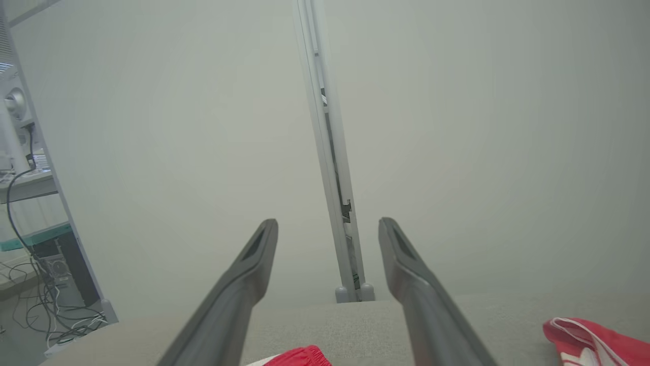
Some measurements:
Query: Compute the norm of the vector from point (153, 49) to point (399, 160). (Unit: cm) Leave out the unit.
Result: 76.6
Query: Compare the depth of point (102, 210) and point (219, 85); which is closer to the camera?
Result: point (219, 85)
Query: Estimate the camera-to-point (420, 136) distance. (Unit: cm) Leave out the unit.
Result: 62.2
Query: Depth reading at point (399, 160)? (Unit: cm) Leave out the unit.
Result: 64.5
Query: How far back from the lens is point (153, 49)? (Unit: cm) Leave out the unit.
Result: 70.8
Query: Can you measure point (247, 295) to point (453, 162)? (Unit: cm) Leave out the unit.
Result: 64.5
